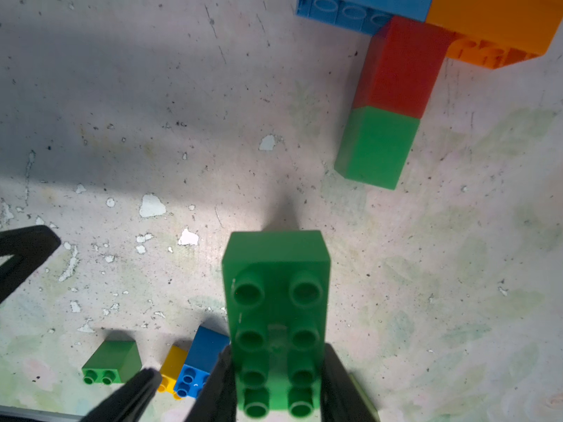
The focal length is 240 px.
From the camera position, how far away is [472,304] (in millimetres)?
211

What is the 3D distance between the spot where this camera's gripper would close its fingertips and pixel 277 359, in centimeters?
1.5

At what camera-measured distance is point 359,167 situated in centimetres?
14.7

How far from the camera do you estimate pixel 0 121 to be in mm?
167

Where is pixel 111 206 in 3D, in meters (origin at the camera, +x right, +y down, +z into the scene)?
(-0.137, -0.003, 0.185)

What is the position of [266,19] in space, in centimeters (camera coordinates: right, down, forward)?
(-1.0, -11.2, 15.2)

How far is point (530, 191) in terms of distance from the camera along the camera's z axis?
0.601ft

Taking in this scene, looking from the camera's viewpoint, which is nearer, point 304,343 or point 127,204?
point 304,343

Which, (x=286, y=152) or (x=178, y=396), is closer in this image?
(x=286, y=152)

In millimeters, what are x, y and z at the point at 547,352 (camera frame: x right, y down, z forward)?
(247, 123, 226)

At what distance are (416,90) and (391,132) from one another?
0.075 feet

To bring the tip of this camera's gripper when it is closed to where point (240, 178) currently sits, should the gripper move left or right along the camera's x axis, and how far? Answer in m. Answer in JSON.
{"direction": "left", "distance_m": 0.028}

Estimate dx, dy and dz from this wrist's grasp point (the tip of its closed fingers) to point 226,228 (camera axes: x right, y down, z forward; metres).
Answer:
(-0.041, -0.040, 0.097)

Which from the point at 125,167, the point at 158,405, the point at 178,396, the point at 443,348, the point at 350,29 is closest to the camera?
the point at 350,29

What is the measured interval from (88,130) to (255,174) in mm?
126

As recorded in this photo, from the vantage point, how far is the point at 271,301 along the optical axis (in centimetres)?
7.4

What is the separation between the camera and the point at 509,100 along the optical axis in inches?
6.53

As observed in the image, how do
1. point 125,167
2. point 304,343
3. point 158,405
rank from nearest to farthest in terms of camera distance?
point 304,343, point 125,167, point 158,405

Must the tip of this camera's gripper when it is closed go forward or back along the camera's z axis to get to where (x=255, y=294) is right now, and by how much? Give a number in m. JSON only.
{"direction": "back", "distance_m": 0.020}

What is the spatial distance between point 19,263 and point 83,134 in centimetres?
10.0

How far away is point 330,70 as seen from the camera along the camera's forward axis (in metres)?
0.160

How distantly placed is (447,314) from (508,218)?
0.292 feet

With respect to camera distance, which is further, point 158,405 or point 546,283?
point 158,405

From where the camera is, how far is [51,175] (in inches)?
7.01

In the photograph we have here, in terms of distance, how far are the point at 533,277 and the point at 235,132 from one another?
0.265 meters

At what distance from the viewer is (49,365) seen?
0.231 meters

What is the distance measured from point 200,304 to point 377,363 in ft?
0.581
